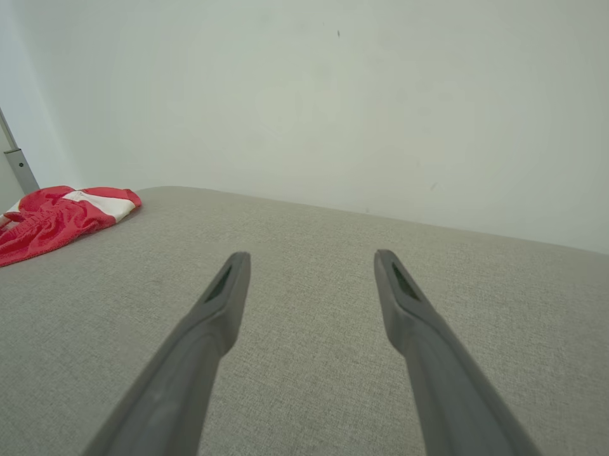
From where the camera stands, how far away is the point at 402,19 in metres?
0.490

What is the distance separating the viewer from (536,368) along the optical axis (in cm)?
19.7

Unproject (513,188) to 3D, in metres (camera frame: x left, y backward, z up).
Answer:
(-0.348, -0.502, 0.067)

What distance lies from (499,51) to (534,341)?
1.394ft

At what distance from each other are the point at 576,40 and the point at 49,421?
27.17 inches

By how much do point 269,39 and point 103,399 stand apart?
0.611 m

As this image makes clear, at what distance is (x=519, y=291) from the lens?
269mm

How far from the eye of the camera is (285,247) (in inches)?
14.22

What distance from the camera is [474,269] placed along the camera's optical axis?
305 mm

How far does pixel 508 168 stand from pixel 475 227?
113 millimetres

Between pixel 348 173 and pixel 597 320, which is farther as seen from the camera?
pixel 348 173

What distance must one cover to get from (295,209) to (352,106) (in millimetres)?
236

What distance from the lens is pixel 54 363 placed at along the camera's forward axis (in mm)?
249

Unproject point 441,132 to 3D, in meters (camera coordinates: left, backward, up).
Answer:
(-0.230, -0.524, 0.162)

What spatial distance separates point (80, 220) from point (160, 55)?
470mm

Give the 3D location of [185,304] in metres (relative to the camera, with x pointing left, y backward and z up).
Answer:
(0.107, -0.286, -0.069)

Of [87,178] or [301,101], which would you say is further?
[87,178]

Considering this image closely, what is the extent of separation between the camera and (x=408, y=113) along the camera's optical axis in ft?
1.762

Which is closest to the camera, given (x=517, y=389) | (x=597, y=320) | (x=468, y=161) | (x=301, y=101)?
(x=517, y=389)

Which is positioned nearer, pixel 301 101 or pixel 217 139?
pixel 301 101

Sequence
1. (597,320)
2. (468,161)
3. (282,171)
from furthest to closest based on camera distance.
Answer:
(282,171) → (468,161) → (597,320)

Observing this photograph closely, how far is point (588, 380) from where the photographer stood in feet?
0.604

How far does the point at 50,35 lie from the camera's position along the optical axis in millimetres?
866
